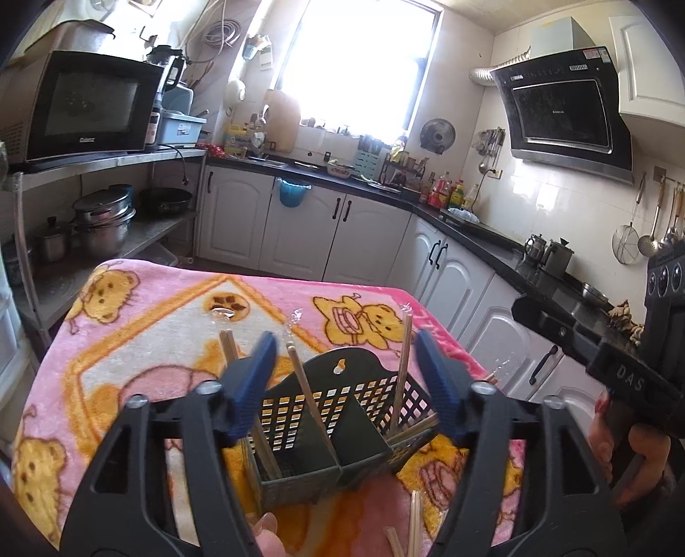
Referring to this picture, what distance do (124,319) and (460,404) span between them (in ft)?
1.55

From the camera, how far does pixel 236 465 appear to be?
211mm

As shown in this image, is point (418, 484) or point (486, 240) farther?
point (486, 240)

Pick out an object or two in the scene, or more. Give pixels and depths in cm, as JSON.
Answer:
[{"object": "chopstick basket", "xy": [343, 411], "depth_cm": 23.7}]

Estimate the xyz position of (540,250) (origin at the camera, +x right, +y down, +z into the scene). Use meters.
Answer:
(0.907, -0.104, 0.953)

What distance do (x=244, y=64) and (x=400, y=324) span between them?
1.98 m

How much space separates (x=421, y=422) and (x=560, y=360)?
531 mm

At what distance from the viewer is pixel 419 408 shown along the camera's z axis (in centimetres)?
23.5

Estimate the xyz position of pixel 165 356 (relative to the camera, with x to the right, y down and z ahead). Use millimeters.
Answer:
(-253, 119, 305)

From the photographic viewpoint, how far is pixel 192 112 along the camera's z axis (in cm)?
128.9

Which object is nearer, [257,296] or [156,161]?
[257,296]

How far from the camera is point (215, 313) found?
0.43 meters

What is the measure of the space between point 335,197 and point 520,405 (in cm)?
145.7

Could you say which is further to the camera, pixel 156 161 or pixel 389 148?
pixel 389 148

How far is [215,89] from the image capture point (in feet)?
4.16

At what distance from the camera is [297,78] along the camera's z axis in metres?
1.64

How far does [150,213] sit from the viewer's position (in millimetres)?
1039

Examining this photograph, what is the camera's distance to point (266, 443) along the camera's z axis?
0.18 metres
